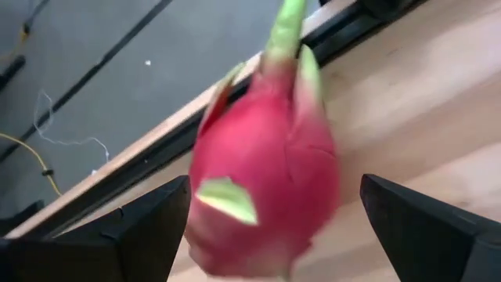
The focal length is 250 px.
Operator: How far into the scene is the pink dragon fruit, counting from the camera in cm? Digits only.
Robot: 12.0
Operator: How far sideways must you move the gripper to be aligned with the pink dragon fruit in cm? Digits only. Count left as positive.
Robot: 0.6
